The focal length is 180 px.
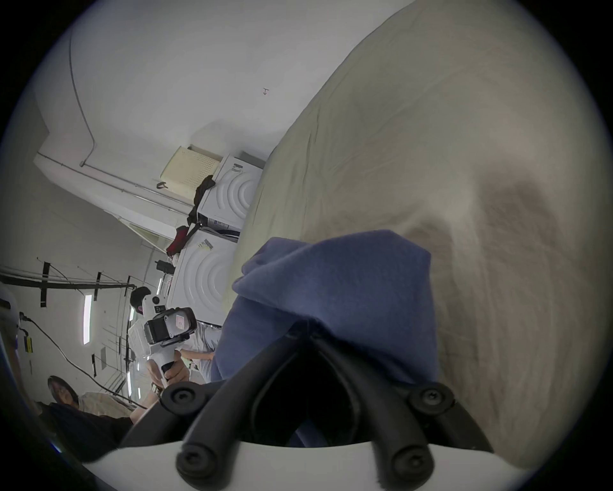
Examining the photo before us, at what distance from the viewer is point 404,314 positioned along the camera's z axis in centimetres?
6.8

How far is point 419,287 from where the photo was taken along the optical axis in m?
0.071

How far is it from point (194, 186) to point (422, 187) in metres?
1.589

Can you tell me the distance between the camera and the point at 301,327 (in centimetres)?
9.6

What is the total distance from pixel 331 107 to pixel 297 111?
2.677 feet

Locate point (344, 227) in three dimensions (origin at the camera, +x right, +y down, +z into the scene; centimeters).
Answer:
(3.3, -1.7, 15.9)

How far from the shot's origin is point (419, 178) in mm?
99

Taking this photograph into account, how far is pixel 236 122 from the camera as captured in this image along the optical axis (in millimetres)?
1061

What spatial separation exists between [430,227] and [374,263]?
0.041 m

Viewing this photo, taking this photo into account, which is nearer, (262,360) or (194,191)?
(262,360)

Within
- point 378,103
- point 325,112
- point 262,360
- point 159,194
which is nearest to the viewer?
point 262,360

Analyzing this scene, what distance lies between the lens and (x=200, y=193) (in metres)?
1.130

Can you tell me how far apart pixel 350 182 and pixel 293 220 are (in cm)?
12.9

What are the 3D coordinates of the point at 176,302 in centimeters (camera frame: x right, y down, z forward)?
(-79.1, 34.6, 88.2)

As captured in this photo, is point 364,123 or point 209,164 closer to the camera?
point 364,123

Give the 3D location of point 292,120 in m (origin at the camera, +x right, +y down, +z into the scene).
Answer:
(-0.092, -0.818, 1.007)

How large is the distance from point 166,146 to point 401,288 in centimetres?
217.5

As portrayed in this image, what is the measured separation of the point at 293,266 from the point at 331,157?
0.187 metres

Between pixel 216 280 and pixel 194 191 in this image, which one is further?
pixel 194 191

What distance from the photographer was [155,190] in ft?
5.152

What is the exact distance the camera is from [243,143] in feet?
4.155

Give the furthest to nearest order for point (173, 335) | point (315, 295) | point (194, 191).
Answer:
point (194, 191), point (173, 335), point (315, 295)

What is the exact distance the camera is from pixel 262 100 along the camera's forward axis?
0.878 metres
